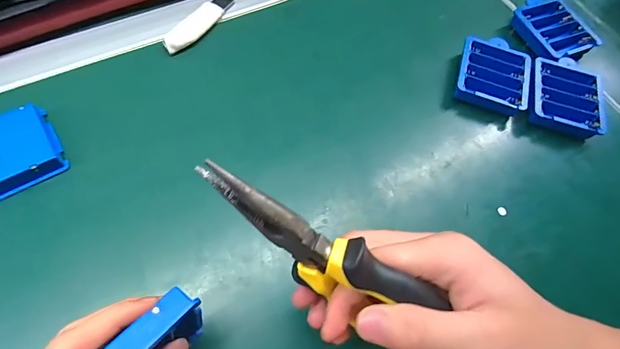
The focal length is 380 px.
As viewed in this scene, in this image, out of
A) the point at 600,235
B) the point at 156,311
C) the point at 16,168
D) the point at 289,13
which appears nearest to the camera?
the point at 156,311

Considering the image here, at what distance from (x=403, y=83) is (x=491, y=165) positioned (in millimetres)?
113

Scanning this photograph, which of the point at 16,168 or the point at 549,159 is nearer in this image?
the point at 16,168

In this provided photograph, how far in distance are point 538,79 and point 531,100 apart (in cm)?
2.5

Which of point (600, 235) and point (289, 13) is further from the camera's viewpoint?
point (289, 13)

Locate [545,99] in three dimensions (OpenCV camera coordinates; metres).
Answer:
(0.216, -0.069, 0.350)

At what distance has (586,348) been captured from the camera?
0.595 feet

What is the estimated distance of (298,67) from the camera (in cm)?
37.4

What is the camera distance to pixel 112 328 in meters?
0.180

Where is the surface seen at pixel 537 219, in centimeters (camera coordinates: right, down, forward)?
(18.7, 3.7, 31.6)

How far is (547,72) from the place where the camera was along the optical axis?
36.0 cm

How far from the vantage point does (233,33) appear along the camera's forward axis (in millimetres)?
366

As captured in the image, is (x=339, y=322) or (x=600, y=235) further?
(x=600, y=235)

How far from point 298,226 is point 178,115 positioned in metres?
0.218

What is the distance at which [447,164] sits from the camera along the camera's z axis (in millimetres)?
331

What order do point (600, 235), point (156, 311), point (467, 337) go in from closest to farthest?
point (467, 337) → point (156, 311) → point (600, 235)

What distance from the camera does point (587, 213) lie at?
0.322 metres

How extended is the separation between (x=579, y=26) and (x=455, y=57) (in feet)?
0.450

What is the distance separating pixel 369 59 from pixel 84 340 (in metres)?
0.334

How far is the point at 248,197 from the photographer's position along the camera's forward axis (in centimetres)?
16.4

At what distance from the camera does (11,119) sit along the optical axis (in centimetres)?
28.6

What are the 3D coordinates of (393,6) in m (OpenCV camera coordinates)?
(0.093, -0.185, 0.417)

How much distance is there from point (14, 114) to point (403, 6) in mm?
388
